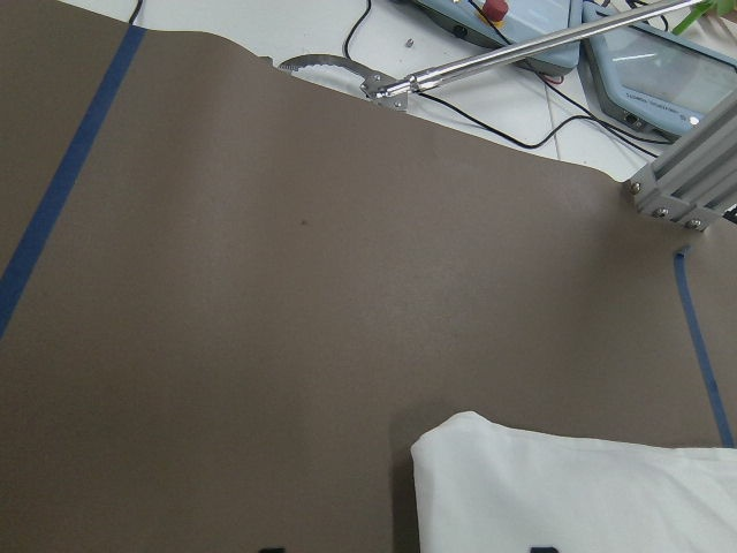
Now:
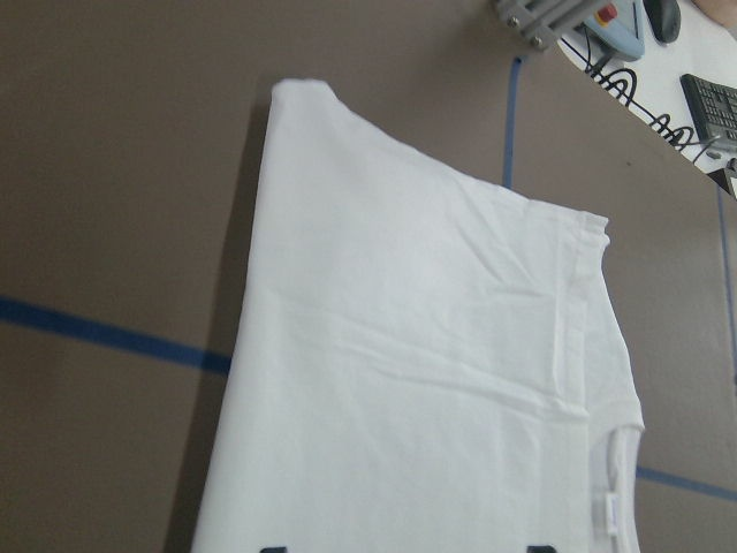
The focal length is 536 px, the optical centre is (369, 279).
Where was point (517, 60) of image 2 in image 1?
[678, 256]
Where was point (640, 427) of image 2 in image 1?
out of view
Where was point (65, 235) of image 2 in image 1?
out of view
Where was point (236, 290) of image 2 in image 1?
out of view
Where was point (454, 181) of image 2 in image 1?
[663, 471]
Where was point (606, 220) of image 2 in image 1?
out of view
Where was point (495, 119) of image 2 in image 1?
[681, 349]
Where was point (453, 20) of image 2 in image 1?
[589, 240]
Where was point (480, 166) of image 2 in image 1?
[687, 429]
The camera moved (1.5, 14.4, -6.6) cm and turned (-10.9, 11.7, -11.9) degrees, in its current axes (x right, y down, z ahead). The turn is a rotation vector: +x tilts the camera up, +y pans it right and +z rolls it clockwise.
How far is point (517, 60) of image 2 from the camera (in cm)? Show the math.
Match in image 1: (678, 256)
Lens distortion: small
Corrected for the turn = (678, 256) rotated by (10.9, -11.7, 11.9) degrees = (558, 208)
Parallax in y = 208 − 60 = 148 px
Pixels from centre = 208 − 279 = -71 px
Depth = (focal length × move down − pixels from centre × move ahead) / parallax = (536 × 14.4 − (-71) × (-6.6)) / 148 = (7718.4 − 468.6) / 148 = 7249.8 / 148 = 49.0 cm
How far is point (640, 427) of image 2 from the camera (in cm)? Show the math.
Match in image 1: out of view, so can't triangulate
Estimated depth ≈ 46.0 cm
